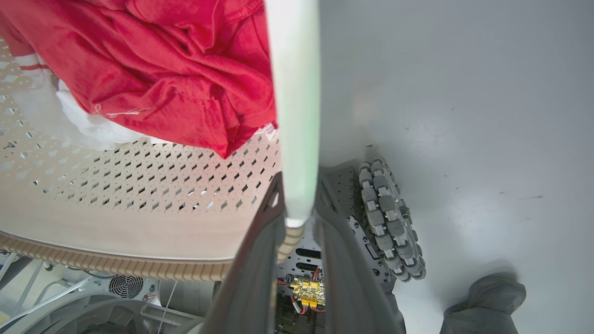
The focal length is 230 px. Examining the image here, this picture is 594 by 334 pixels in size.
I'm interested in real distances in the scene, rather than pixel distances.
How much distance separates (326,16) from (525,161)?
1.406ft

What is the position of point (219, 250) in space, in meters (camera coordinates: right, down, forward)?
(-0.050, 0.057, 0.151)

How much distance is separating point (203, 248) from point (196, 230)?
1.7 centimetres

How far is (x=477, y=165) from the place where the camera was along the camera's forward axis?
419mm

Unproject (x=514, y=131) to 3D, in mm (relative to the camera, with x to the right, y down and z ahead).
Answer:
(372, -54, 376)

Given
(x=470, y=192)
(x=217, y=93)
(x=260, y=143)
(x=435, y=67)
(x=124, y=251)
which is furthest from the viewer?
(x=470, y=192)

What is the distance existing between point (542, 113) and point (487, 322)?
456 millimetres

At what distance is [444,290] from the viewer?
606 millimetres

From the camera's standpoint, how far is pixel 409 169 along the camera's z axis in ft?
1.49

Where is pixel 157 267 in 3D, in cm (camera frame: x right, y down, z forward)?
(-8.7, 6.6, 14.2)

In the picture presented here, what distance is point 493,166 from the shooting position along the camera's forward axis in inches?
16.22

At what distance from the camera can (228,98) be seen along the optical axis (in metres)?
0.18

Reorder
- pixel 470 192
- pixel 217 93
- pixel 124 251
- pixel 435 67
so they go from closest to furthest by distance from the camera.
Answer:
pixel 124 251 → pixel 217 93 → pixel 435 67 → pixel 470 192

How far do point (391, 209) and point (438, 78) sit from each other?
225 millimetres

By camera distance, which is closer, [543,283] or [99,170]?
[99,170]

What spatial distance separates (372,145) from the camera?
44.9 centimetres

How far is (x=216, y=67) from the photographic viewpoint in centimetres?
16.5

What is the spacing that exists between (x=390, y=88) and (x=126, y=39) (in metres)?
0.37

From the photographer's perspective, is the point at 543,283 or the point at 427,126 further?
the point at 543,283

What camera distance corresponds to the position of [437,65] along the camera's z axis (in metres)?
0.36

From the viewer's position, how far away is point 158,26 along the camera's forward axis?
160 millimetres

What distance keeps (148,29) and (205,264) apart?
6.48 inches

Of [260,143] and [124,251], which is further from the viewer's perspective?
[260,143]
